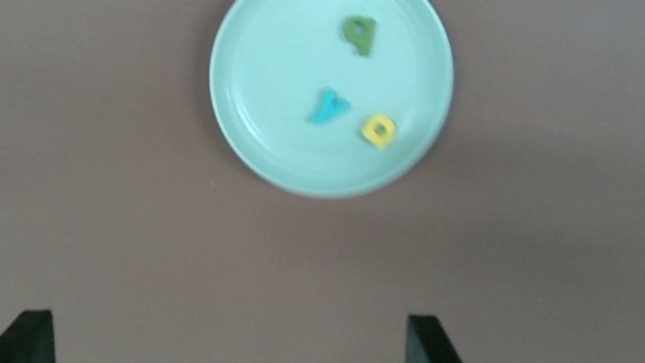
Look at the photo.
Prompt: What distance lies between the blue plate @ [282, 51] and the tips of the gripper?
Response: around 359 mm

